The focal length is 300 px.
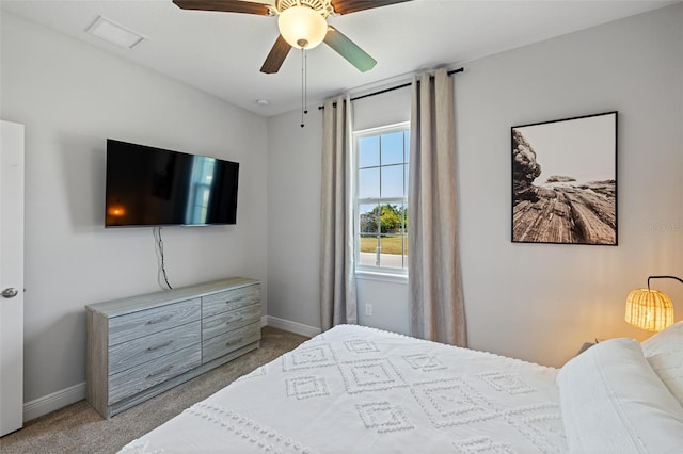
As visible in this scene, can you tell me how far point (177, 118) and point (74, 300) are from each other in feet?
5.98

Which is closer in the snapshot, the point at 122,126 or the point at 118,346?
the point at 118,346

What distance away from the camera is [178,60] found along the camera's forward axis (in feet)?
8.44

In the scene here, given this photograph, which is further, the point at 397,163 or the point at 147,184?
the point at 397,163

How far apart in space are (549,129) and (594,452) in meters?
2.21

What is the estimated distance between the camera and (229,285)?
9.86 feet

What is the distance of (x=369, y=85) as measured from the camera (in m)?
3.08

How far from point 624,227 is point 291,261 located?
3109mm

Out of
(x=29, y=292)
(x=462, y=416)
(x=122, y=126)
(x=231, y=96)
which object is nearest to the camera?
(x=462, y=416)

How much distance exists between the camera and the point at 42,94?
213 centimetres

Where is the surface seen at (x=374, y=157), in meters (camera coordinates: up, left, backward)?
(0.76, -0.36, -3.26)

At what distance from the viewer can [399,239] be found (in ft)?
10.3

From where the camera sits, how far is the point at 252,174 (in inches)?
147

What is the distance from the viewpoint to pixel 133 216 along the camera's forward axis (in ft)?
8.02

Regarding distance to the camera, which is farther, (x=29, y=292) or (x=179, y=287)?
(x=179, y=287)

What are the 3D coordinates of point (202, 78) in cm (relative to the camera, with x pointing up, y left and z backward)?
(144, 135, -289)

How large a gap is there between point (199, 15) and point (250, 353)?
9.71 feet

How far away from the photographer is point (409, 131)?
9.83 feet

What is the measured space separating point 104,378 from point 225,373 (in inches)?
35.7

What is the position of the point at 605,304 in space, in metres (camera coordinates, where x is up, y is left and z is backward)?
(-0.55, -1.87, -2.12)

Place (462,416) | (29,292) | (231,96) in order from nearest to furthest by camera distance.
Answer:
(462,416) → (29,292) → (231,96)

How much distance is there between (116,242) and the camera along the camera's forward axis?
8.28 ft

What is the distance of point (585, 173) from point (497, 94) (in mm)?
922
